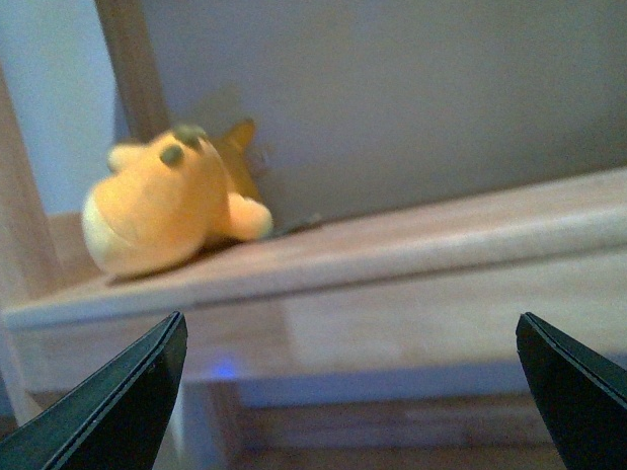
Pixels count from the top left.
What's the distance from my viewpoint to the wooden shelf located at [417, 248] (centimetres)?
22.8cm.
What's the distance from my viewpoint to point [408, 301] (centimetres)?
23.7cm.
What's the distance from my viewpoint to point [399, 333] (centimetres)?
24.3cm.
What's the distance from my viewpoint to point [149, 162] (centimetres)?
31.4cm.
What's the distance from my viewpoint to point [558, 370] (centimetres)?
8.5cm.
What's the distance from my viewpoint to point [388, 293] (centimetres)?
23.9cm.
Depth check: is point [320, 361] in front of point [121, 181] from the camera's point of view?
Yes.
